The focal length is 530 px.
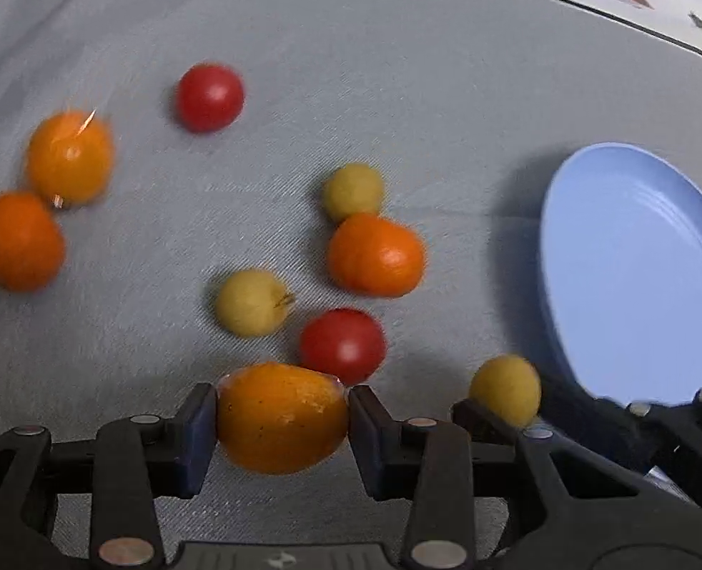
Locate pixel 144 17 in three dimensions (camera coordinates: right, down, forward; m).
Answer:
(-0.109, -0.146, 0.248)

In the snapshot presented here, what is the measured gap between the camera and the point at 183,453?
0.099 meters

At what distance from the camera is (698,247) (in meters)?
0.307

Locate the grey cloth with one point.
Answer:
[407, 77]

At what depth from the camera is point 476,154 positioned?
0.927ft

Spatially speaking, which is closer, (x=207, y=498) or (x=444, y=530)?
(x=444, y=530)

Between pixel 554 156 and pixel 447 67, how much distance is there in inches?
3.33

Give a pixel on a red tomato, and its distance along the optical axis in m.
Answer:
(342,342), 0.194 m

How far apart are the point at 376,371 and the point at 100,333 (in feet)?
0.371

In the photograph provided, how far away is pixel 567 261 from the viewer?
0.267 metres

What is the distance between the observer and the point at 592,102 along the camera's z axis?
0.335 m

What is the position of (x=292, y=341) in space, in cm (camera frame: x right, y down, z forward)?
(-2.3, 2.3, 21.3)

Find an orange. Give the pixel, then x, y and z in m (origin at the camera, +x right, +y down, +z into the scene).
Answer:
(282, 420), at (-0.017, 0.036, 0.136)

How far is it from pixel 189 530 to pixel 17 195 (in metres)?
0.141

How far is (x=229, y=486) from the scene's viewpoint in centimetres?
18.5

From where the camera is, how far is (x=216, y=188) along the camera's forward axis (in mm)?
228

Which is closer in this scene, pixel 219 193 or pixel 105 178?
pixel 105 178

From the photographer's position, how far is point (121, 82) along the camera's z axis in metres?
0.231

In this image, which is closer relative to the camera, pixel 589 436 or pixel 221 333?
pixel 589 436

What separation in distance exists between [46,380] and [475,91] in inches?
10.85

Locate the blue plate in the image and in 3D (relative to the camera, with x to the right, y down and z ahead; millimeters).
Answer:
(658, 285), at (188, 1, 286)
